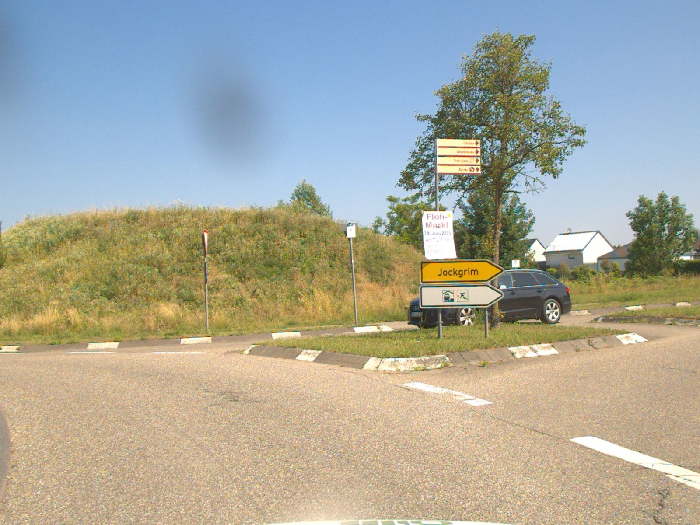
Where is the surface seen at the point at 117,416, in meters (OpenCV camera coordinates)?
(-2.30, 1.45, 7.01)

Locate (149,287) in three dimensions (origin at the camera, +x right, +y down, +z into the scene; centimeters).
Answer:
(-742, 88, 2623)

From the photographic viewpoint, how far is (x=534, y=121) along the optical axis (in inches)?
580

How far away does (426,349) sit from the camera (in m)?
11.0

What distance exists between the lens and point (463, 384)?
870cm

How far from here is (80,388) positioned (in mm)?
9006

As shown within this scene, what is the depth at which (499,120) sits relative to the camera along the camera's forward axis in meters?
13.4

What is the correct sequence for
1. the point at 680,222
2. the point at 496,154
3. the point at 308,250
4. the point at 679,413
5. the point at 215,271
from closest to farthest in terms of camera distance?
the point at 679,413
the point at 496,154
the point at 215,271
the point at 308,250
the point at 680,222

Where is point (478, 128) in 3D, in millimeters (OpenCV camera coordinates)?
(2523, -2492, 13792)

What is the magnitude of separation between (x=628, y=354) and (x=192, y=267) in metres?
19.3

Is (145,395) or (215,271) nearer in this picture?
(145,395)

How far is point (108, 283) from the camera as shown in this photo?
2689 cm

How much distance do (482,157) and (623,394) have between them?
25.5ft

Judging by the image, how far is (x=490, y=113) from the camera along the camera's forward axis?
1346 cm

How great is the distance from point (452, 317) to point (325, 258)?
1250 centimetres

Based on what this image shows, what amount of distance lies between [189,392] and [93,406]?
118cm

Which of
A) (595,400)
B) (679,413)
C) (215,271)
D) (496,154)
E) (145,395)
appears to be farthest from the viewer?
(215,271)

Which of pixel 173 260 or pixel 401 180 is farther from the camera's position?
pixel 173 260

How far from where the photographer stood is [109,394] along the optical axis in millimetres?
8321

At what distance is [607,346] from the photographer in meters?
12.5

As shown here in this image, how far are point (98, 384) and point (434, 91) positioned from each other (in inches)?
340

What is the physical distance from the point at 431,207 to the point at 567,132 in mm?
41929

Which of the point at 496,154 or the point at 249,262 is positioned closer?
the point at 496,154
